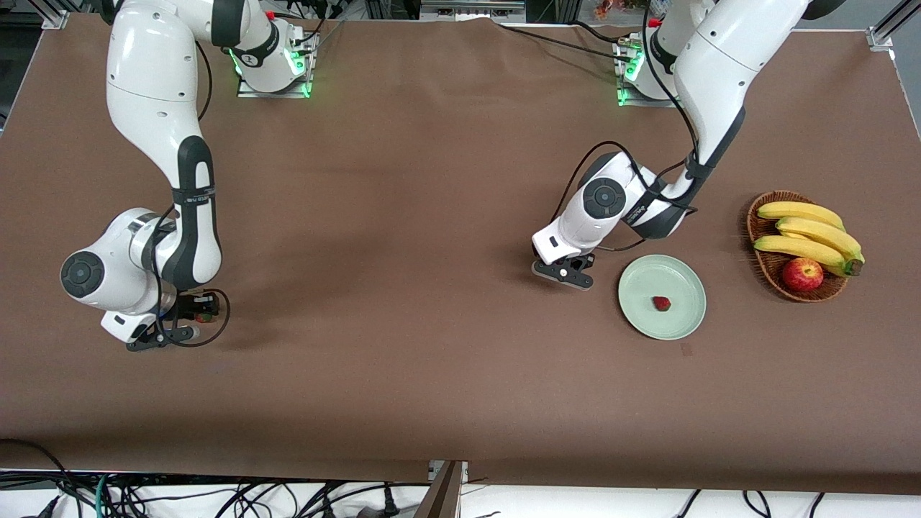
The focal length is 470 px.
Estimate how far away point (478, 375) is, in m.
1.021
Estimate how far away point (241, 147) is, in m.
1.206
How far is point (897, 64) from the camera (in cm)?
130.0
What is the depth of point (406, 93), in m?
1.249
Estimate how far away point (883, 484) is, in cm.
95.8
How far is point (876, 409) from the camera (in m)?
1.003
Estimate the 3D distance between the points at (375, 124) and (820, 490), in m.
1.287
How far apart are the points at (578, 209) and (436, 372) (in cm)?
48.4
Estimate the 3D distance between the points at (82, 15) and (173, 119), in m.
1.061
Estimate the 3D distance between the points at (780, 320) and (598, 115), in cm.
65.4
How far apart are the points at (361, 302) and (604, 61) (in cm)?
92.0
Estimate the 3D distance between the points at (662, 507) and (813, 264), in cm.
61.6
